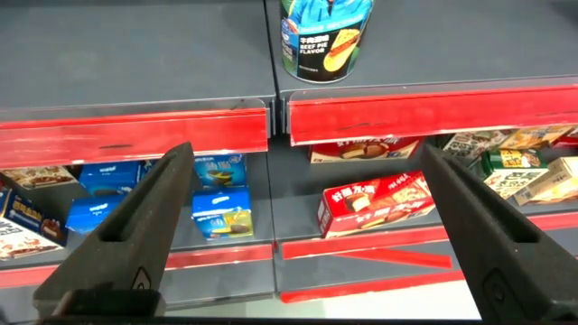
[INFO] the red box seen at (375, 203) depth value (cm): 52.4
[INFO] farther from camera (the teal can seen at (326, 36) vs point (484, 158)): point (484, 158)
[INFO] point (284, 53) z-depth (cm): 24.6
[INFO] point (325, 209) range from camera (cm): 54.1
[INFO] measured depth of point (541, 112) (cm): 27.2
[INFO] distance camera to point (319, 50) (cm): 22.3
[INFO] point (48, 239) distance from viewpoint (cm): 51.7
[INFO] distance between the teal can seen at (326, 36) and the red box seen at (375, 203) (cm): 37.4
